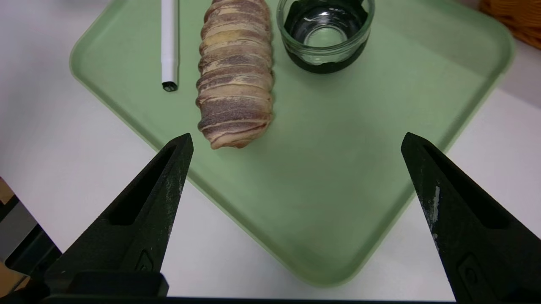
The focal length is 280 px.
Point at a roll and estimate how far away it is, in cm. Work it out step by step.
Pixel: (235, 72)
Edge pixels: (200, 74), (273, 74)
Size in pixels = 273 - 200 = 73 px
True size ≈ 6.4 cm
Distance = focal length · true size / size in pixels = 280 · 6.4 / 73 = 24.5 cm
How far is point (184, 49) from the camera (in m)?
0.298
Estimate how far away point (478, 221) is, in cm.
7.2
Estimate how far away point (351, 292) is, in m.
0.216
